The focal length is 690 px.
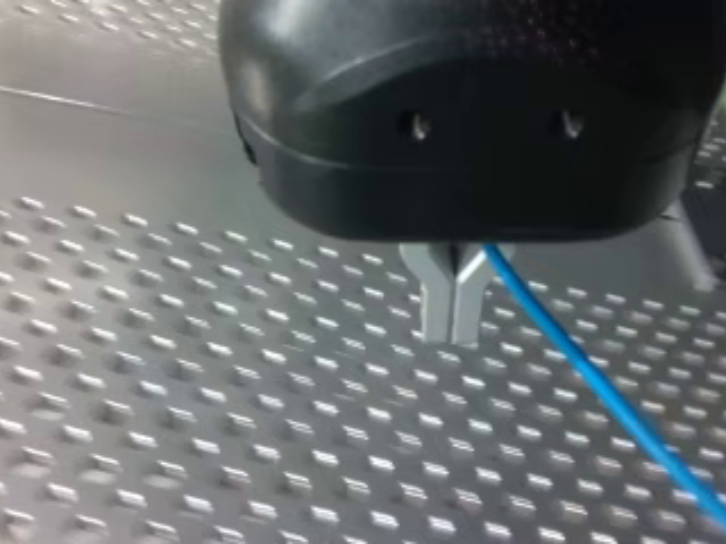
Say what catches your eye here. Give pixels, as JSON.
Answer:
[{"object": "cable", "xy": [591, 384]}]

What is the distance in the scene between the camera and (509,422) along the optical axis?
0.27 m

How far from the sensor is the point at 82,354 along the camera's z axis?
247mm

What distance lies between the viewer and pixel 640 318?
32.1 centimetres

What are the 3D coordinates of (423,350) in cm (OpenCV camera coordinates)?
(2.5, 3.2, 28.0)

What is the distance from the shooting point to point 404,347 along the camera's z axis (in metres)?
0.28

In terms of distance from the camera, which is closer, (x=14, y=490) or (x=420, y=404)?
(x=14, y=490)

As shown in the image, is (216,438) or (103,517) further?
(216,438)

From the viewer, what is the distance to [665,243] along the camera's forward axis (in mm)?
365

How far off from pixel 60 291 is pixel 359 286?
11.6 cm

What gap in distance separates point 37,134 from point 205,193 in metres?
0.08

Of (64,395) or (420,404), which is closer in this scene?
(64,395)

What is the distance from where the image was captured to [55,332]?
251 millimetres

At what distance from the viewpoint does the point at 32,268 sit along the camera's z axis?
26.8 centimetres

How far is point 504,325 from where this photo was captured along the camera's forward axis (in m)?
0.30

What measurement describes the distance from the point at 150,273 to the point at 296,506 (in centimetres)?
11.1

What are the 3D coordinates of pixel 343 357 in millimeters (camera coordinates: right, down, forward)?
(-8, 33, 270)

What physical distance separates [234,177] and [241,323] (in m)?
0.08
